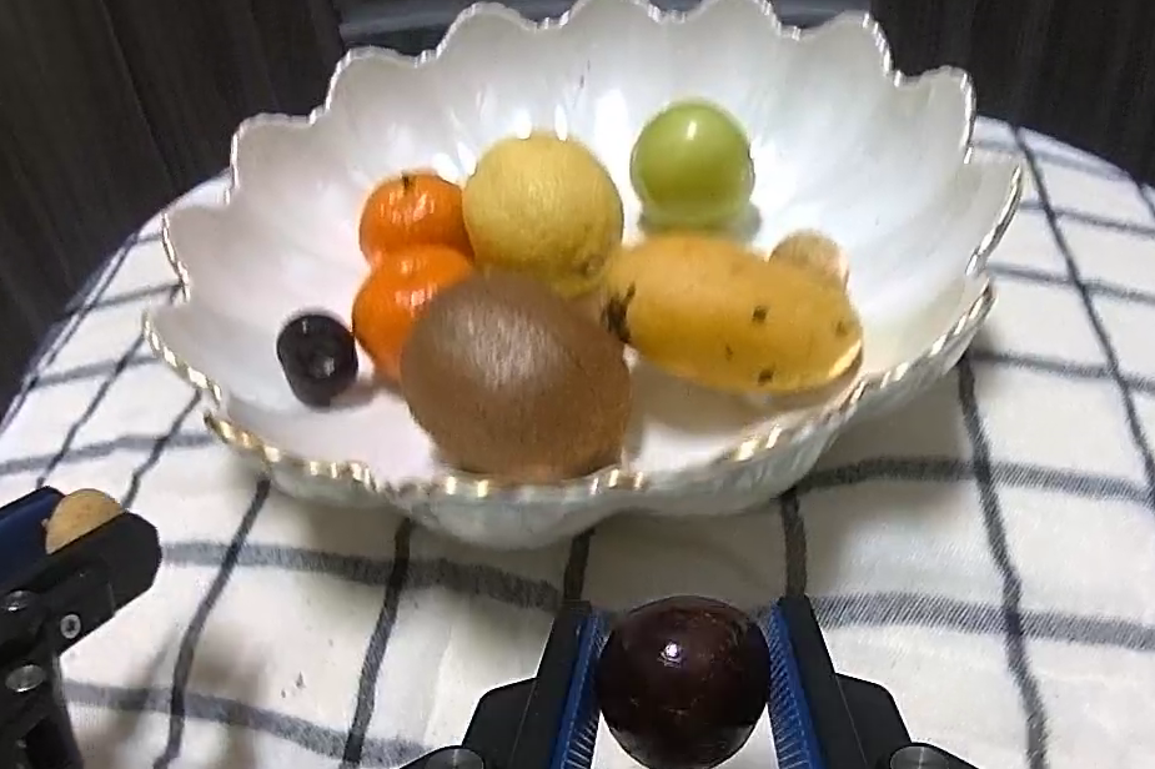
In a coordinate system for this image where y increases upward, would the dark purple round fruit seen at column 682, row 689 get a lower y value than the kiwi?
yes
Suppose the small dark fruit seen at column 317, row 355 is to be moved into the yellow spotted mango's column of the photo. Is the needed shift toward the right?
yes
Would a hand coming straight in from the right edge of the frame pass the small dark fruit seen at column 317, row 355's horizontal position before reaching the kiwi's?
no
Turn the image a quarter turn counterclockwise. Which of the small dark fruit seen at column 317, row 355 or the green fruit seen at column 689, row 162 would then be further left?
the green fruit
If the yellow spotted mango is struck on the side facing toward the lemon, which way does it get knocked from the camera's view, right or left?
right
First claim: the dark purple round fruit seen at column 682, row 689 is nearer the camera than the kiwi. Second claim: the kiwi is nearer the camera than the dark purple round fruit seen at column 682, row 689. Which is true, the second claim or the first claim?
the first claim
